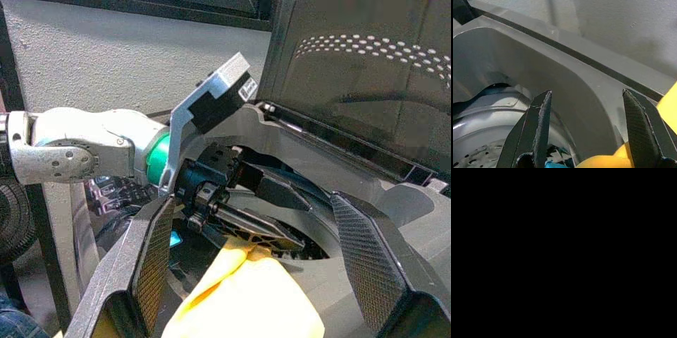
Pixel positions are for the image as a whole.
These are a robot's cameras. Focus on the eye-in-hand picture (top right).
**From the camera's point of view, how much farther is the drum at (463, 160) than the spot at pixel (619, 162)?
A: 0.492 meters
B: 0.306 meters**
B

**please estimate depth for the spot at pixel (512, 41)
A: 0.200 meters
B: 0.102 meters
C: 0.052 meters**
A

**depth from camera for the spot at pixel (531, 42)
A: 0.107 meters
B: 0.061 meters
C: 0.188 meters**
C

**What's the depth to the spot at pixel (485, 94)?
A: 0.601 meters
B: 0.322 meters
C: 2.099 meters
D: 1.123 meters**
B

**Based on this photo, what's the distance between the drum at (463, 160) and the spot at pixel (676, 163)?
A: 0.435 meters
B: 0.809 meters**
A

**For this image, determine the depth of the spot at pixel (475, 118).
A: 0.175 meters
B: 0.349 meters**
B

